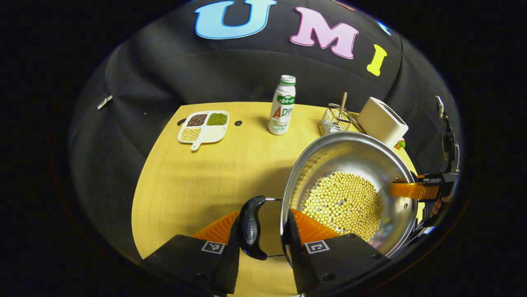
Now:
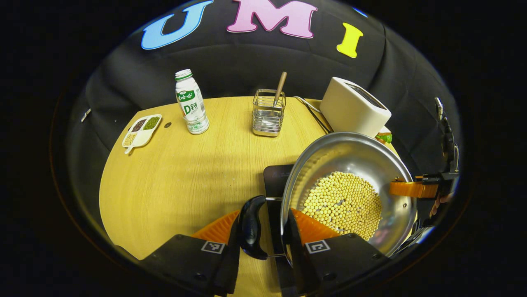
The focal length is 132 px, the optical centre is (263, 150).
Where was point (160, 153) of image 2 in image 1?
[245, 150]
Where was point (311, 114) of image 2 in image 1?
[352, 124]
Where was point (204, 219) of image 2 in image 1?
hidden
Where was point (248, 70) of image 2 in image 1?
[302, 80]
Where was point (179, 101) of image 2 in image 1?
[280, 103]
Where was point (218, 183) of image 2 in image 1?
hidden
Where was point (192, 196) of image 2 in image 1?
hidden
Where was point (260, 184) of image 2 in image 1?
hidden
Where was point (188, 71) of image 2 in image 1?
[293, 78]
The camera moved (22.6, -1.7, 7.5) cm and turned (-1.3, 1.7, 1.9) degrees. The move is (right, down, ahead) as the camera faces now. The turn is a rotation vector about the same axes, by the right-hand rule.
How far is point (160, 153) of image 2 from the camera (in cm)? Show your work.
Same point in image 1: (245, 150)
Lens distortion: too large to triangulate
Estimated depth ≈ 28.6 cm
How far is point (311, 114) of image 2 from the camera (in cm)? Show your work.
Same point in image 1: (352, 124)
Lens distortion: too large to triangulate
Estimated depth ≈ 44.4 cm
